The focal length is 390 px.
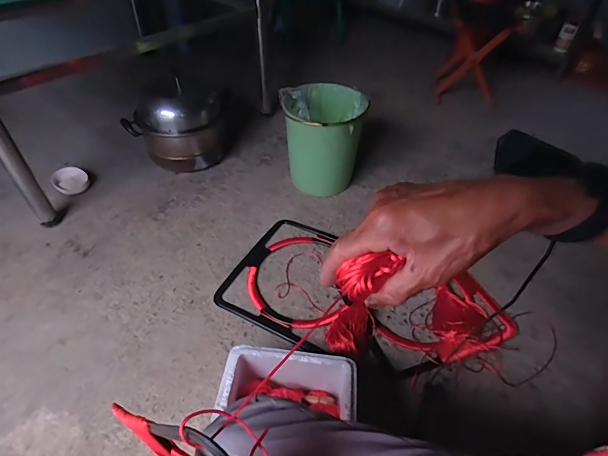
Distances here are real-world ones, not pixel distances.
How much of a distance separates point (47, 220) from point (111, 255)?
22.3 centimetres

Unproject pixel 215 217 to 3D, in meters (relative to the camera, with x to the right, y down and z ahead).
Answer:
(-0.258, -0.030, 1.137)

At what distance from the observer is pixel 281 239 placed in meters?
1.08

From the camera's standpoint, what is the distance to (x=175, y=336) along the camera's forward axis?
2.834ft

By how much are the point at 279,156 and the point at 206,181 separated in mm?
277

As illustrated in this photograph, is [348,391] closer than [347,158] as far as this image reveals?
Yes

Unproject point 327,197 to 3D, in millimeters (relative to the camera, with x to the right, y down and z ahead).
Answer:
(73, -95, 1205)

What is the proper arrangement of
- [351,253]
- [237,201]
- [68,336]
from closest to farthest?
[351,253], [68,336], [237,201]

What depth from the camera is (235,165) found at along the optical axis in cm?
133.4

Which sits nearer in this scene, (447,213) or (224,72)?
(447,213)

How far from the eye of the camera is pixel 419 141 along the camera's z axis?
1.30m

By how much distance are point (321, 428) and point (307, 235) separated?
0.75m

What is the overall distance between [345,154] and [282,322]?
500 mm

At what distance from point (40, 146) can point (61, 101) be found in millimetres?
201

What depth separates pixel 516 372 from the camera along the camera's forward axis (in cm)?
82.8

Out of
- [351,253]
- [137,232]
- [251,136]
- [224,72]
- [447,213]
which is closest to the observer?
[447,213]

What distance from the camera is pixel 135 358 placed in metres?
0.83

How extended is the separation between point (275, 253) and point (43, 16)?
4.448 feet

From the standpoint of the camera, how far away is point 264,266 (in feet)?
3.33

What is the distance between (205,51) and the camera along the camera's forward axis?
1.77 meters

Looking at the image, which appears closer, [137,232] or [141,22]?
[137,232]

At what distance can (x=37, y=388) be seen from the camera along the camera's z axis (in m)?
0.78

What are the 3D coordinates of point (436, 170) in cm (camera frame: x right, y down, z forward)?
(42.1, -18.3, 123.9)
